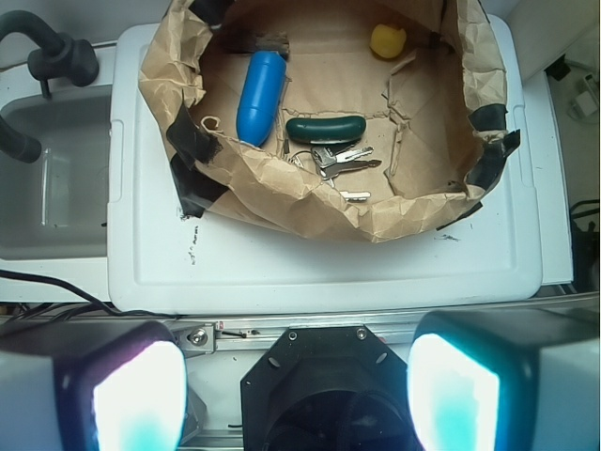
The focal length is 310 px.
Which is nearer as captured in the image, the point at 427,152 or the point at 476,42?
the point at 476,42

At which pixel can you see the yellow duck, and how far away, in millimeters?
(387, 41), 280 millimeters

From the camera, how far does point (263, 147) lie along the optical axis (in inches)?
11.53

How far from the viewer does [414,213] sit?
0.184 metres

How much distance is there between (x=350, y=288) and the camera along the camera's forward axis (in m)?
0.279

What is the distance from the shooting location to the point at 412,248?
0.281m

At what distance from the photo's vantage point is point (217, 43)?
29.4cm

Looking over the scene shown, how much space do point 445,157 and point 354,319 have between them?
174 mm

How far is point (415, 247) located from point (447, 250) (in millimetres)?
30

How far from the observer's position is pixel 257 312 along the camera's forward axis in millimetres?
279

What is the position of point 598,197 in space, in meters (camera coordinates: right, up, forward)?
(0.318, 0.033, 0.280)

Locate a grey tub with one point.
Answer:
[52,187]

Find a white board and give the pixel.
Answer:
(310, 268)

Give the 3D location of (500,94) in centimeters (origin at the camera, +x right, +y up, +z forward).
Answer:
(14.1, 8.9, 19.2)

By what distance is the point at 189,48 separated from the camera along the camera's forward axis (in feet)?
0.696

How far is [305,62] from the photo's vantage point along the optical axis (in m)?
0.301

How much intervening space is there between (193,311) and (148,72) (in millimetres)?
197

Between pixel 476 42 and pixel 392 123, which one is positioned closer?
pixel 476 42

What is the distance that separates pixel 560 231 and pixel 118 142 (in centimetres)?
43.9
